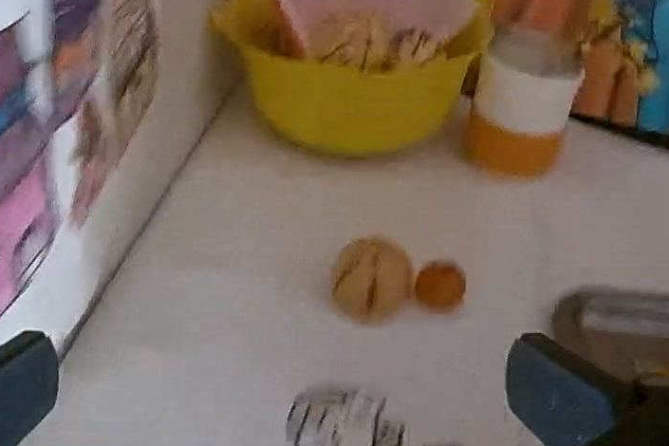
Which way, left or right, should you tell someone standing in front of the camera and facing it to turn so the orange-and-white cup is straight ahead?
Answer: left
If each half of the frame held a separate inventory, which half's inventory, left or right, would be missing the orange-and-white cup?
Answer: left
